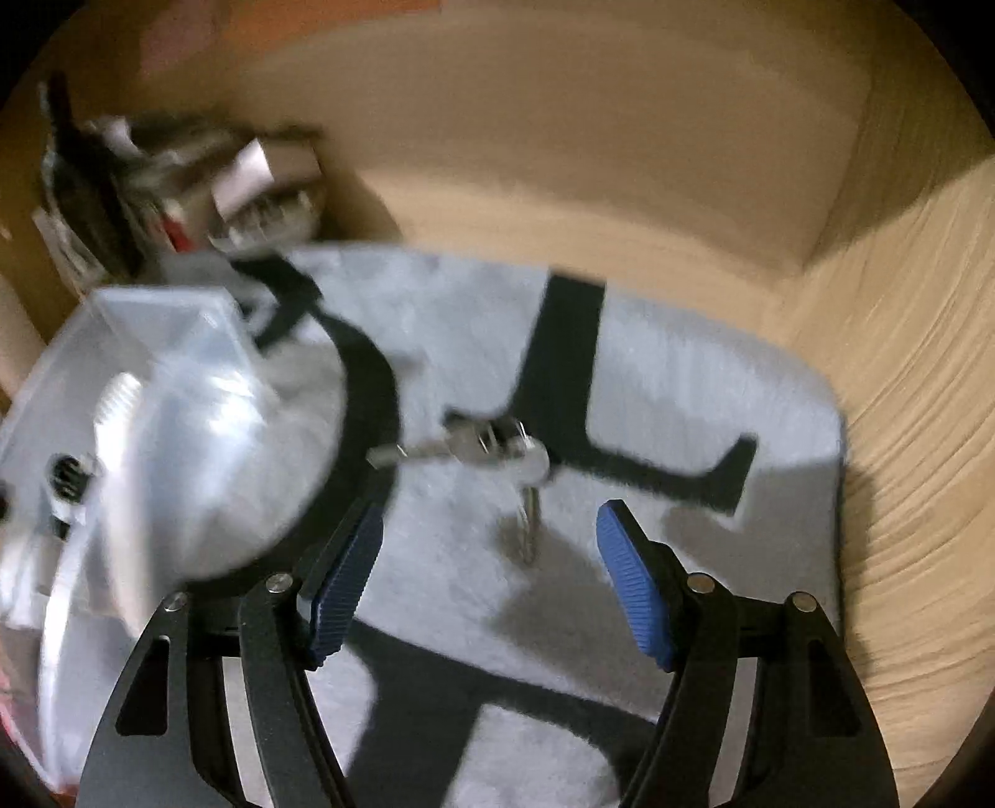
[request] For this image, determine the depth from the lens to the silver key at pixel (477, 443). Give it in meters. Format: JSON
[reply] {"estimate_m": 0.188}
